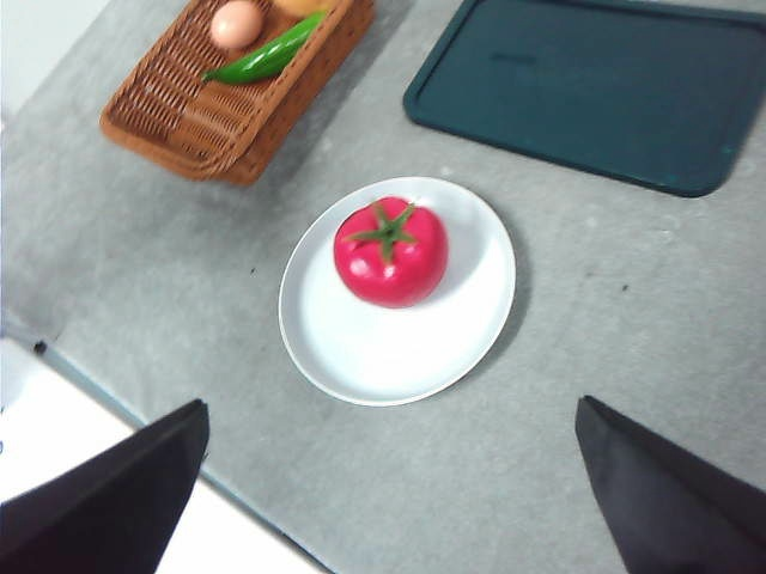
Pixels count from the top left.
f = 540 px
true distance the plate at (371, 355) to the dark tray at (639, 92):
28.6 centimetres
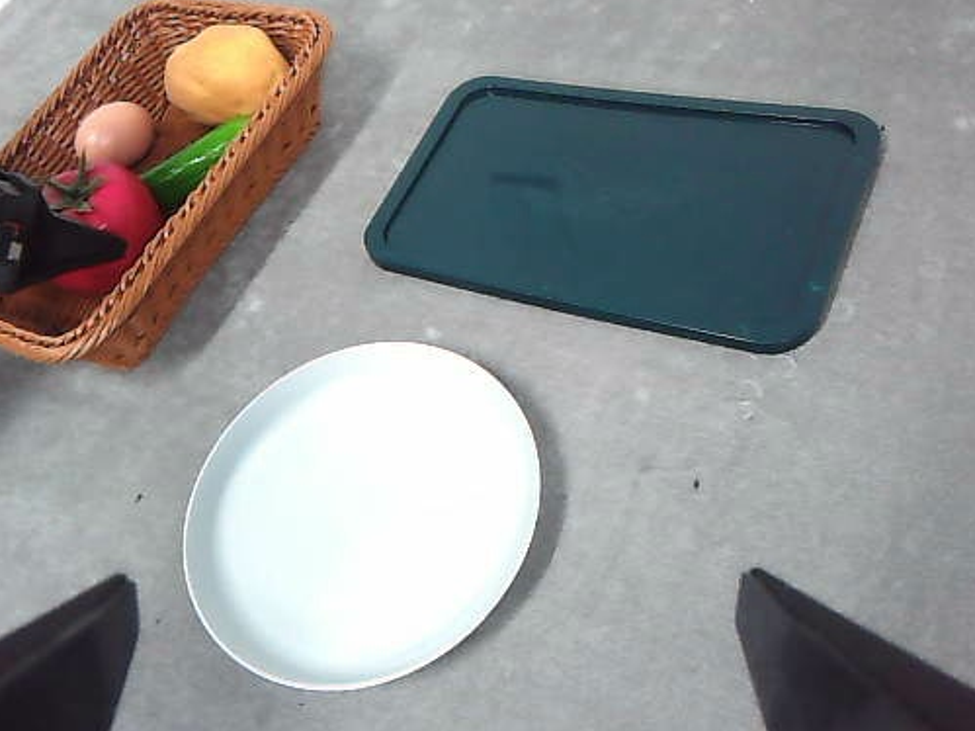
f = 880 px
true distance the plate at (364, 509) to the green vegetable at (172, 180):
27.5 centimetres
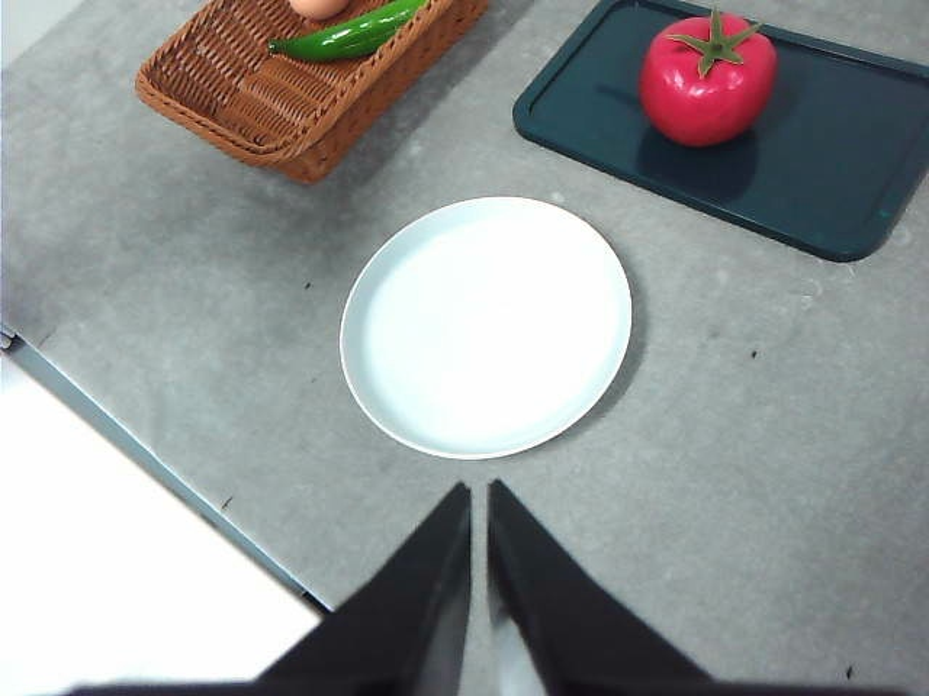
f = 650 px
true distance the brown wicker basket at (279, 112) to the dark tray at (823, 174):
41.6 centimetres
